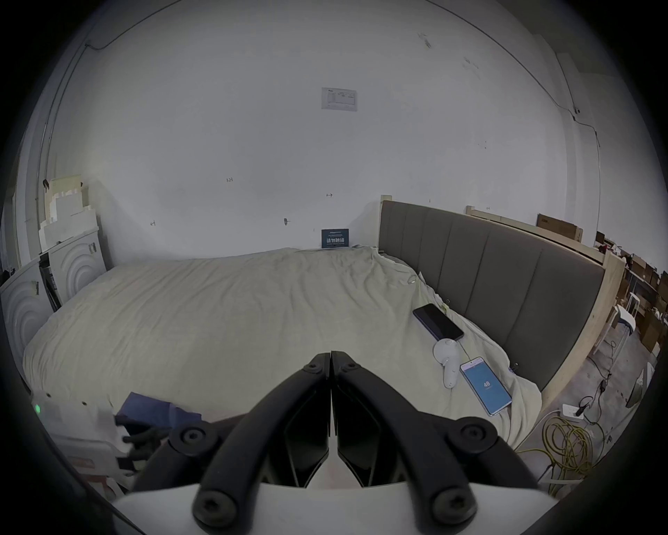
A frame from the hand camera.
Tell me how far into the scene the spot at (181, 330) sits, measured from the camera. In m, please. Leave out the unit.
0.462
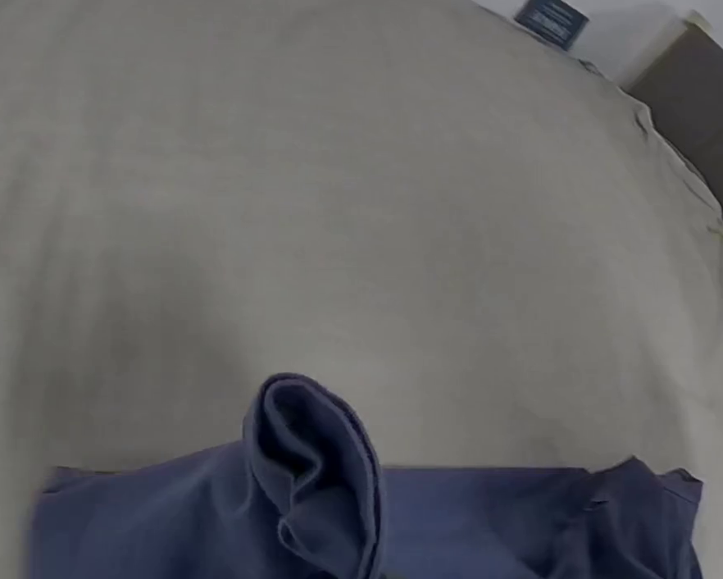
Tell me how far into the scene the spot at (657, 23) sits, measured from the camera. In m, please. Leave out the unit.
0.997
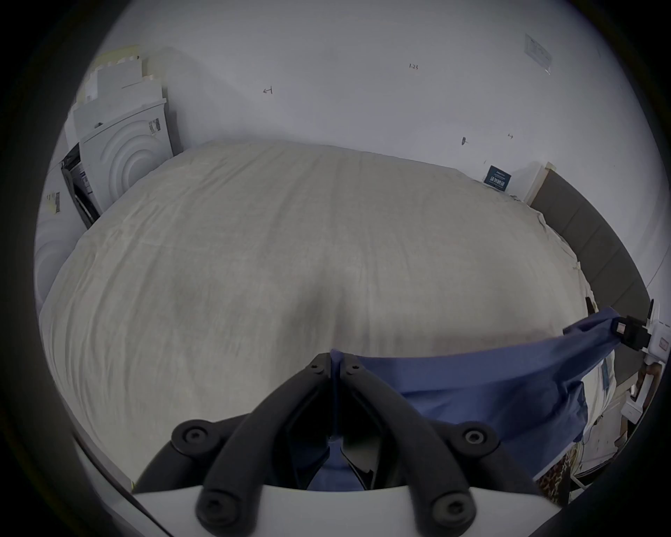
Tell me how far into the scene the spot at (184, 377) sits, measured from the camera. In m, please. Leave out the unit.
0.177
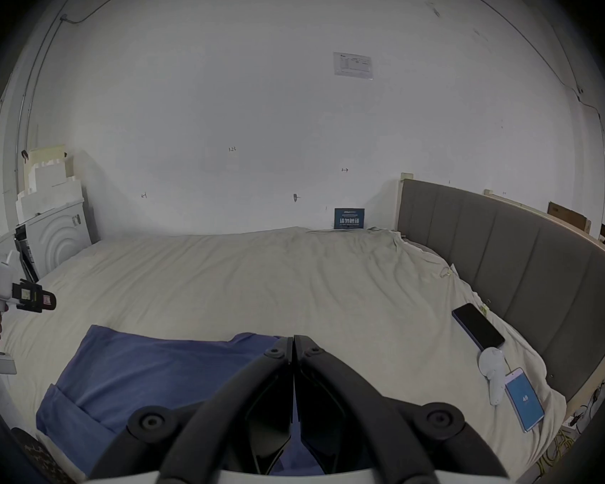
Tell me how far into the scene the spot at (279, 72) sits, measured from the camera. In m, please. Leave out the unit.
0.850
